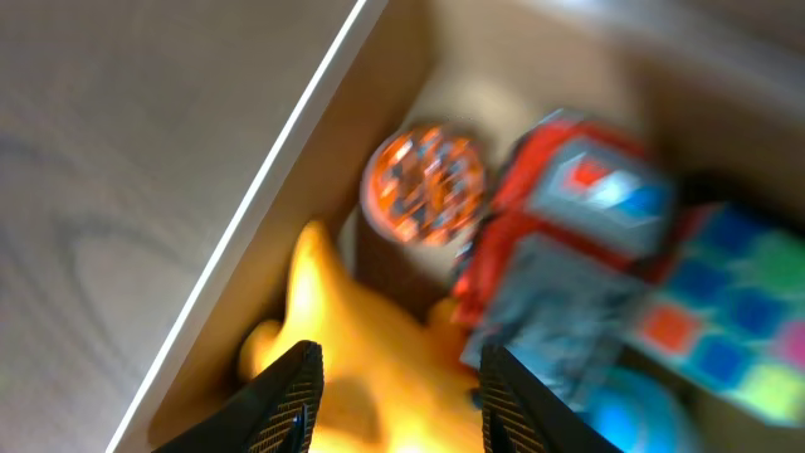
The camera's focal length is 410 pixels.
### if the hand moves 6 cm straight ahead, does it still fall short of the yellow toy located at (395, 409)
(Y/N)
N

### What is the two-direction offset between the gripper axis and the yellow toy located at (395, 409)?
left: 0.1 cm, then down: 4.4 cm

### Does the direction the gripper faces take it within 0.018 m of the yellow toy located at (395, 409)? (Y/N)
N

